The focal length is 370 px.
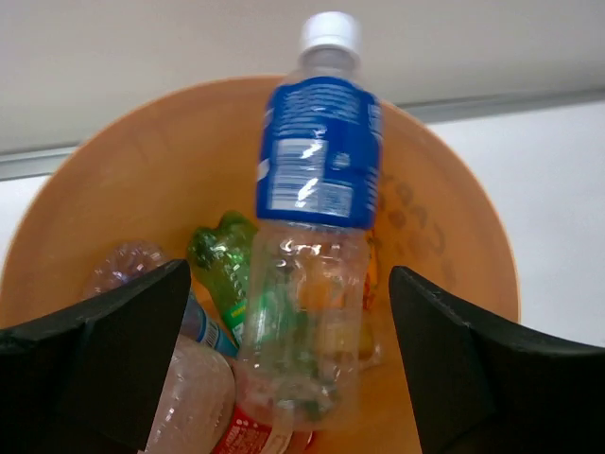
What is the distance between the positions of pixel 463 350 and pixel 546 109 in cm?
61.8

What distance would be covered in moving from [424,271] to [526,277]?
255 millimetres

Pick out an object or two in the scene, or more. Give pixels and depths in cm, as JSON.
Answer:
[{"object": "bin", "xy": [444, 237], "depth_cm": 22.9}, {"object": "red-labelled bottle", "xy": [248, 434], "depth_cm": 19.3}, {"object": "green bottle", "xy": [222, 256], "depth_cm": 29.5}]

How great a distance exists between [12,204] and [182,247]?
294 mm

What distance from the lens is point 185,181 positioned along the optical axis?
0.263 metres

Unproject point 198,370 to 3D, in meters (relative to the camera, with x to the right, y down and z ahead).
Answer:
(-0.052, 0.070, 0.184)

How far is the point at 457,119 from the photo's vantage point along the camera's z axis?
0.538 m

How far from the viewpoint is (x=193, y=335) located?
8.80 inches

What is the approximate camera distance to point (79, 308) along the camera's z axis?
93mm

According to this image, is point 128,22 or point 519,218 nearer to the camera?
point 128,22

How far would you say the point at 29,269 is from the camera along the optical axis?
0.173 meters

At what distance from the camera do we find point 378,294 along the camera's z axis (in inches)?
10.95

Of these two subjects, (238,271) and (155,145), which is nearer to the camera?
(155,145)

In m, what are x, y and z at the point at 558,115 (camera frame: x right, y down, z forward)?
(0.383, -0.172, 0.551)

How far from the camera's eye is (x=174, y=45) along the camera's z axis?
412mm

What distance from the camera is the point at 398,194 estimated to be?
0.844 feet

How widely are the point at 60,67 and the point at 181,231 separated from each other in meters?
0.280

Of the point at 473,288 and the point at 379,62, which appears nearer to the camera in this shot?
the point at 473,288
